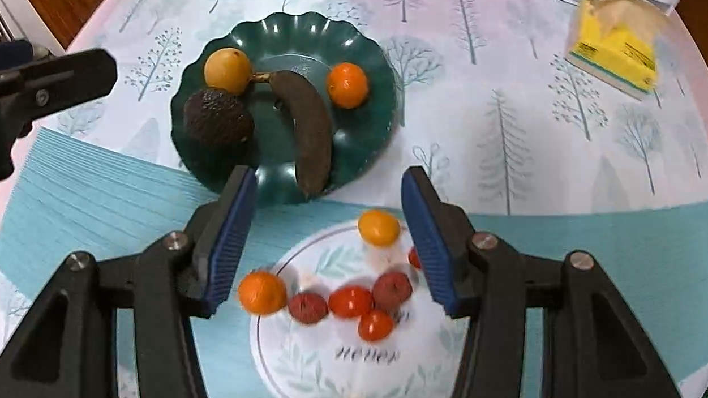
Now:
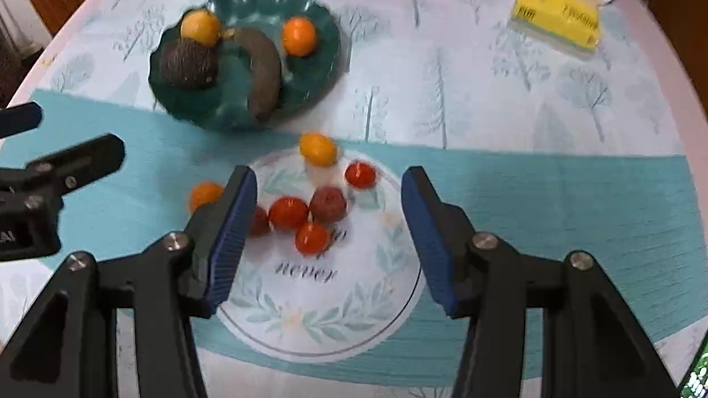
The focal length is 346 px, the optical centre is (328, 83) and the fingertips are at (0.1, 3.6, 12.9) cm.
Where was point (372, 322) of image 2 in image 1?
[433, 397]
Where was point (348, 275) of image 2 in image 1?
[410, 356]
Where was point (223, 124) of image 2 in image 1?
[265, 196]
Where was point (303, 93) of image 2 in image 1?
[358, 159]
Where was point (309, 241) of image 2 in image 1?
[374, 330]
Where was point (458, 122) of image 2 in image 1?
[520, 182]
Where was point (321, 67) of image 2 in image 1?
[376, 125]
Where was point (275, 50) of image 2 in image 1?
[320, 100]
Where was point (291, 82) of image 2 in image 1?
[342, 143]
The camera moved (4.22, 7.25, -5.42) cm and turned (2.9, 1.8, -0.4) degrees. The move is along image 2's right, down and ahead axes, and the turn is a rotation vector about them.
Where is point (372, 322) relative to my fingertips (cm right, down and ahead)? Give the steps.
Same point in image 1: (433, 397)
Lens distortion: too large to triangulate
Estimated depth ≈ 22.7 cm
Right of the camera ≈ 3.5 cm
Down from the camera ≈ 19.1 cm
Offset = (right, down, depth) − fingertips = (3.5, 19.1, 22.7) − (0.1, 3.6, 12.9) = (3.4, 15.5, 9.8) cm
Would the fingertips close on that exact spot? no
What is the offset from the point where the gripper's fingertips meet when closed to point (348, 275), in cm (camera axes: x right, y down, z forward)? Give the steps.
Same point in image 1: (410, 356)
Lens distortion: too large to triangulate
Estimated depth ≈ 25.5 cm
Right of the camera ≈ 1.6 cm
Down from the camera ≈ 15.9 cm
Offset = (right, down, depth) − fingertips = (1.6, 15.9, 25.5) − (0.1, 3.6, 12.9) = (1.5, 12.3, 12.6) cm
Would the fingertips close on that exact spot? no
